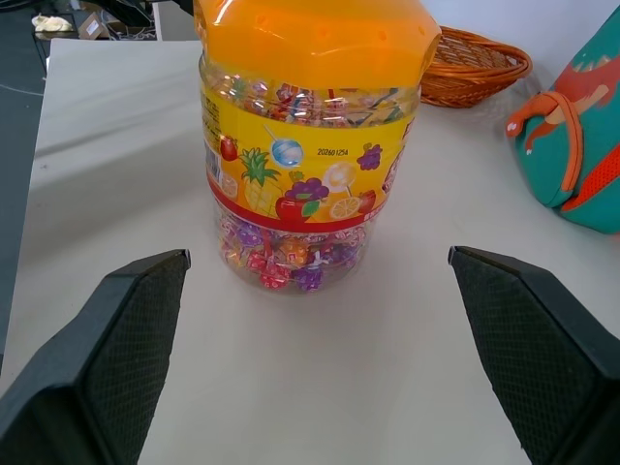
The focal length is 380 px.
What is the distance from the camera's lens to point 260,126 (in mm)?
208

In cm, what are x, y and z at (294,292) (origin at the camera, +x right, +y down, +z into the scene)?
(-0.7, 4.9, 30.5)

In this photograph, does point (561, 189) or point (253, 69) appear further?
point (561, 189)

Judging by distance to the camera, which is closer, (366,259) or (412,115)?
(412,115)

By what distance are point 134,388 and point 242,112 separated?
0.547 feet

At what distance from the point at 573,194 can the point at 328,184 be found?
32.6cm

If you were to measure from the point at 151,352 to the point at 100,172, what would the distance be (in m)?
0.36

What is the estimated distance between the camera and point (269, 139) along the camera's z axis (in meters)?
0.21

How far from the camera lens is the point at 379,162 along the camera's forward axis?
231 millimetres

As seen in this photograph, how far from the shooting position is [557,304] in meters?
0.07

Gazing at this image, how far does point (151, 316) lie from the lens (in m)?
0.08

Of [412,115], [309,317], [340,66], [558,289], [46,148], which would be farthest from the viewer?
[46,148]

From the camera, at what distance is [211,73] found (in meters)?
0.21

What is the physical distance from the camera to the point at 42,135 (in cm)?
41.6

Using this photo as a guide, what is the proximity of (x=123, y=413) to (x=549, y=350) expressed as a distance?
0.239 ft

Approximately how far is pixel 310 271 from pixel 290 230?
0.05m

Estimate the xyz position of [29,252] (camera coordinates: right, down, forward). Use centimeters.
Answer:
(-21.5, 1.7, 30.2)

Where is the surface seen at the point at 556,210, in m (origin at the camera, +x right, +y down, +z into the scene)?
(0.286, -0.022, 0.429)

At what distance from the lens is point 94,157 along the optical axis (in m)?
0.40

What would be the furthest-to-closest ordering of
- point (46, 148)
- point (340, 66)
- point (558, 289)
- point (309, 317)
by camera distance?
point (46, 148), point (309, 317), point (340, 66), point (558, 289)

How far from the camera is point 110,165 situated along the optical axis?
0.40 meters

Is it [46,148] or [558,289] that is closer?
[558,289]

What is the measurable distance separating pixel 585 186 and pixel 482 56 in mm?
410
